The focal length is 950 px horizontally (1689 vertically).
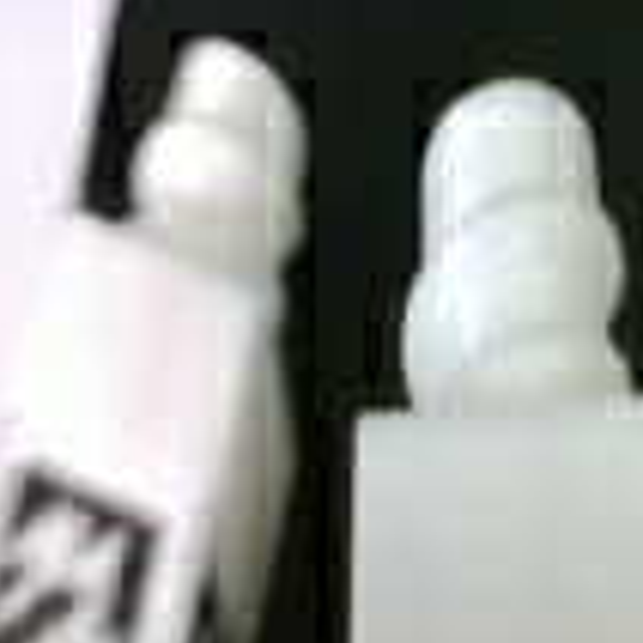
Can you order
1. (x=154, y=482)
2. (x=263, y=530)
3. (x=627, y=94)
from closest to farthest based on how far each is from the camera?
(x=154, y=482)
(x=263, y=530)
(x=627, y=94)

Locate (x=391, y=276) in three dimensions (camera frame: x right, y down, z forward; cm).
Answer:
(1.2, -0.4, 16.7)

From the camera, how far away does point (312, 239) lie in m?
0.171

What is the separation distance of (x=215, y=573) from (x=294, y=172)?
0.041 metres

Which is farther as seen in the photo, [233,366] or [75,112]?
[75,112]

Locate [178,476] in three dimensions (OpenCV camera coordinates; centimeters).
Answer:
(-1.8, 1.1, 12.7)

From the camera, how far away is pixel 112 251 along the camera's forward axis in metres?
0.137

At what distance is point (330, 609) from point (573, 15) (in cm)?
8.0

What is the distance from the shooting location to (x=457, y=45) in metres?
0.180

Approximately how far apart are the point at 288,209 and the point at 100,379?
0.034 meters

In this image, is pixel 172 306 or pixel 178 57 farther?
pixel 178 57

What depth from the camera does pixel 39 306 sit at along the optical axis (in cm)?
13.6

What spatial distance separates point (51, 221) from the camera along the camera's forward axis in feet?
0.581

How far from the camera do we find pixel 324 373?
0.535ft

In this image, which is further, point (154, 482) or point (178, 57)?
point (178, 57)

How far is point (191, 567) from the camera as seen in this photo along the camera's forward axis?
0.124 meters

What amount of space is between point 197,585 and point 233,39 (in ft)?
0.253

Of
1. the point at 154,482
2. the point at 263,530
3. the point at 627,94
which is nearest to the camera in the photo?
the point at 154,482

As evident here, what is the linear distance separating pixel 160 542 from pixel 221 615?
0.014 metres

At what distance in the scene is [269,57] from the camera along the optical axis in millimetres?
183

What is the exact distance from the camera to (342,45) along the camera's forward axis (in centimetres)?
18.2

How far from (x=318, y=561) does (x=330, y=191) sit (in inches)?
1.56

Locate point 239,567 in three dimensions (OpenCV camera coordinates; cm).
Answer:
(-1.1, 2.0, 13.9)
